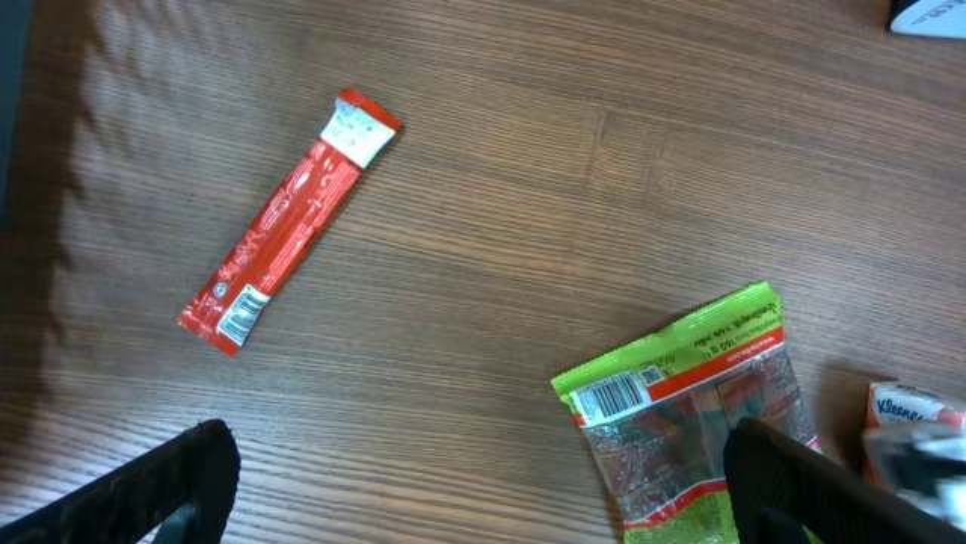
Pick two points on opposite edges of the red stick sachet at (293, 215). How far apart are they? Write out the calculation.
True size: about 15.2 cm
Edges: (205, 339), (375, 102)
Size in pixels = sqrt((375 - 205)^2 + (339 - 102)^2) = 292 px
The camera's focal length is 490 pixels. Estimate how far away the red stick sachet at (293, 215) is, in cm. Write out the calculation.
Distance = focal length * true size / size in pixels = 490 * 15.2 / 292 = 25.5 cm
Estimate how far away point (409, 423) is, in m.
0.278
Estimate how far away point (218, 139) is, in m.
0.251
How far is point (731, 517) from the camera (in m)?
0.284
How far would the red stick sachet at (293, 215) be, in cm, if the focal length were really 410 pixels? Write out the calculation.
Distance = focal length * true size / size in pixels = 410 * 15.2 / 292 = 21.3 cm
